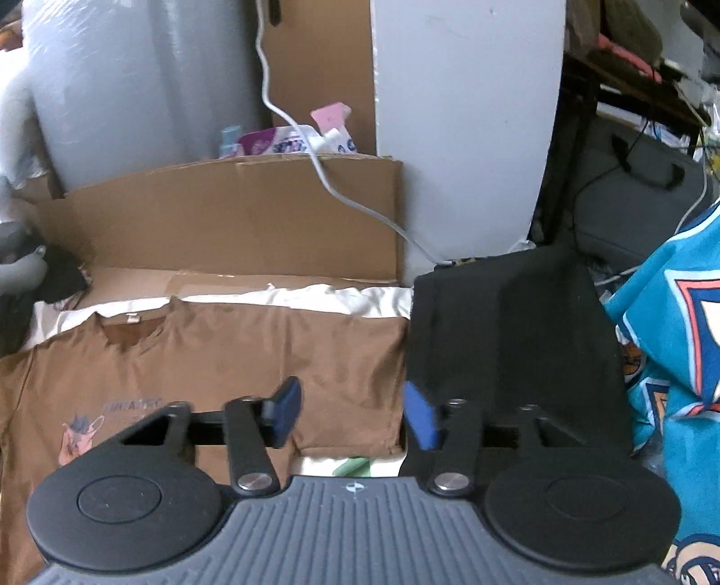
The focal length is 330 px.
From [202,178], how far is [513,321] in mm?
467

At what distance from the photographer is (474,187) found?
0.41 metres

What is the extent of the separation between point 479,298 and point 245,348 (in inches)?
12.03

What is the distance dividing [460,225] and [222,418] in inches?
17.32

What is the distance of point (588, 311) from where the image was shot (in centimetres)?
34.3

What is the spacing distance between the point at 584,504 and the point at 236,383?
1.357ft

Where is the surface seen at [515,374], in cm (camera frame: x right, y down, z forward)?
(14.7, 6.4, 29.2)

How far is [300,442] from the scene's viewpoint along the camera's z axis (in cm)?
34.2

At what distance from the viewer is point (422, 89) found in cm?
33.1

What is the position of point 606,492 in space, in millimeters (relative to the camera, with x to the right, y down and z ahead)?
(48, 36, 45)

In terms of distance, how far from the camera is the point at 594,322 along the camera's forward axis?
1.095ft

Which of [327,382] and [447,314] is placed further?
[327,382]

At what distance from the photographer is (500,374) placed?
29.1cm

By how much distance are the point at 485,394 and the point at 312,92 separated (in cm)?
64.1

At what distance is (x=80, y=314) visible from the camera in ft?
1.62

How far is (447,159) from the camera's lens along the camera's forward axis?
15.37 inches

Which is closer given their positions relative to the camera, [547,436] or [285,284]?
[547,436]

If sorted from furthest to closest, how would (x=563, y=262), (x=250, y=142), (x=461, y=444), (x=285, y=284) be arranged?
(x=285, y=284) > (x=250, y=142) > (x=563, y=262) > (x=461, y=444)

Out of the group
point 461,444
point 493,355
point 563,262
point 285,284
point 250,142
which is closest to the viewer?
point 461,444

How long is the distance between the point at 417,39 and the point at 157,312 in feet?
1.80

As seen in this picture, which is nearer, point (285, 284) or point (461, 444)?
point (461, 444)

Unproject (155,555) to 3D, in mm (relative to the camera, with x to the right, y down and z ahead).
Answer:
(-31, 38, 33)

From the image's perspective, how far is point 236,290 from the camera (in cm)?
55.4
